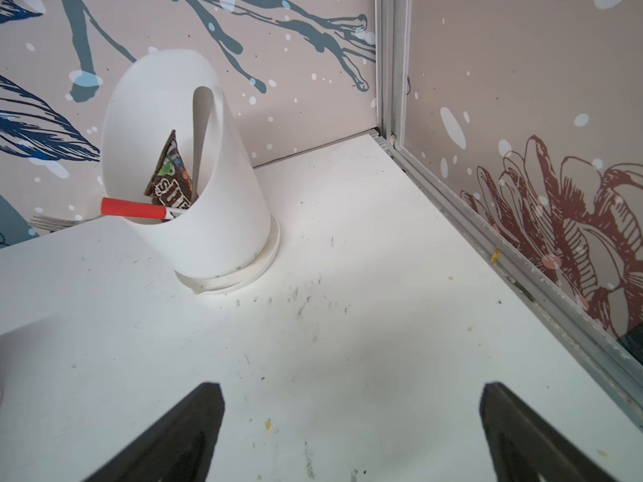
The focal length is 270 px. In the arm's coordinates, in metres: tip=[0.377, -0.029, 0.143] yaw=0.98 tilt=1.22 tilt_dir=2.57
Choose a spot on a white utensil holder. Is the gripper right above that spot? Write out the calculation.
White utensil holder: pixel (210, 210)
Going straight down, the gripper lands at: (360, 458)
Error right in the image ≈ -0.115 m
Error up in the image ≈ 0.141 m
Image right, in the arm's axes = (cos(yaw), sin(yaw)) = (cos(0.98), sin(0.98)) = (0.557, 0.830)
Image up, in the arm's axes = (-sin(yaw), cos(yaw)) = (-0.830, 0.557)
Move = error right × image right + error up × image up = -0.115 × (0.557, 0.830) + 0.141 × (-0.830, 0.557) = (-0.181, -0.017) m
Goal = tip + move = (0.377, -0.029) + (-0.181, -0.017) = (0.196, -0.046) m
Distance to move = √((-0.181)² + (-0.017)²) = 0.182 m
Lined up (within 0.02 m)? 0.182 ≥ 0.02, so no
